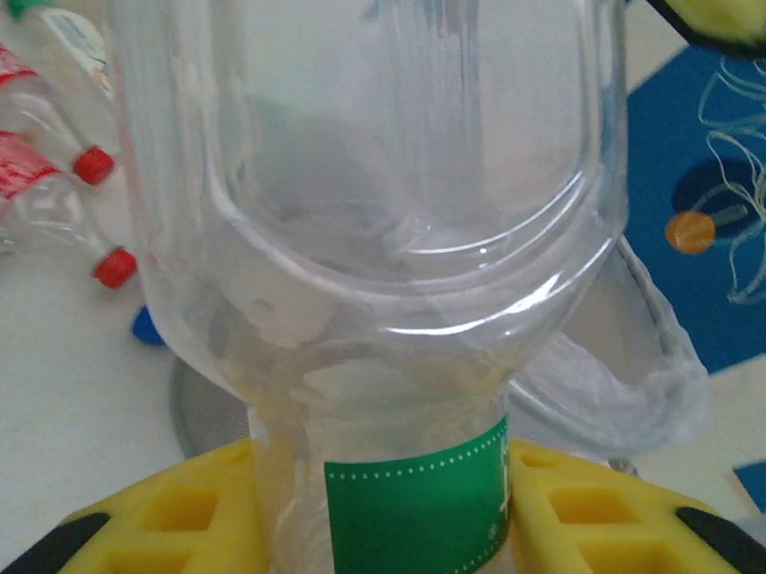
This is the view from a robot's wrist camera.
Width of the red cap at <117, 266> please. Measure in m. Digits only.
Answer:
0.030
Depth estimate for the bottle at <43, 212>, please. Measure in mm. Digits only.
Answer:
330
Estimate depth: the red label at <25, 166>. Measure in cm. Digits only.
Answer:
32.8
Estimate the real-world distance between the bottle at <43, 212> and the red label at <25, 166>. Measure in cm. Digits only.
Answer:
3.4
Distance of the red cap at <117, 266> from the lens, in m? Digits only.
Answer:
0.353
